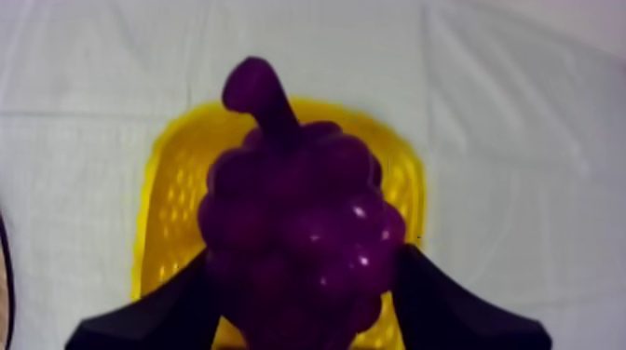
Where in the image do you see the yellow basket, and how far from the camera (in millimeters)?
[172,214], 198 millimeters

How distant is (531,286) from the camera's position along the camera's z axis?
1.169 feet

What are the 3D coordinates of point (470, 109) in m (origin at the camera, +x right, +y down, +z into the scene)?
(0.159, -0.072, 0.363)

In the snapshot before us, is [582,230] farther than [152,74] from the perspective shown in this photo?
Yes

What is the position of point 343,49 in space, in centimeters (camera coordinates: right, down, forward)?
(2.0, -12.5, 34.3)

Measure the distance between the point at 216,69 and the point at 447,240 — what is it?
0.278m

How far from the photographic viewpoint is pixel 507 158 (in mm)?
365

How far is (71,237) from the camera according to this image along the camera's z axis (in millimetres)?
278

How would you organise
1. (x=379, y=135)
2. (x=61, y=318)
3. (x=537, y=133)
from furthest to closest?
(x=537, y=133), (x=61, y=318), (x=379, y=135)

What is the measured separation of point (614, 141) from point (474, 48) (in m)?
0.277

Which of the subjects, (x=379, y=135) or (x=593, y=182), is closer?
(x=379, y=135)

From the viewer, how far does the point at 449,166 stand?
1.150 feet

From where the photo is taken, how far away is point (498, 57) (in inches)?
14.93

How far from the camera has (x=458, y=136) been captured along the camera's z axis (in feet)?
1.168

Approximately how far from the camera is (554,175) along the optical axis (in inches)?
14.84

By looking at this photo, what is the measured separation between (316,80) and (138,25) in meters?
0.192

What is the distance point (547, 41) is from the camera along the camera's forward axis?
0.401m

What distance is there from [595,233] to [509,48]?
0.895 ft
